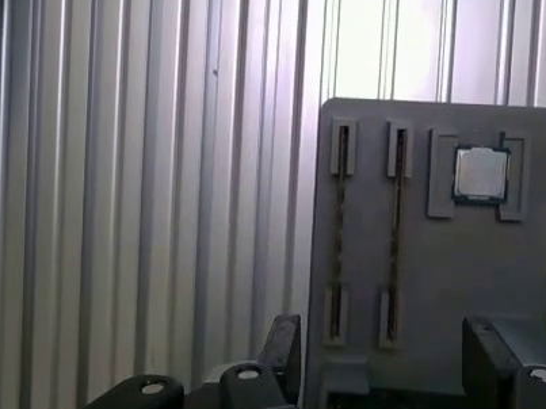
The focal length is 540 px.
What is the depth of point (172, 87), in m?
0.360
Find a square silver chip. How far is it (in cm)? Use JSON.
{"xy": [480, 165], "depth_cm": 34.3}
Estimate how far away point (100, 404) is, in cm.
9.3
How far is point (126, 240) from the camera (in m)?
0.363
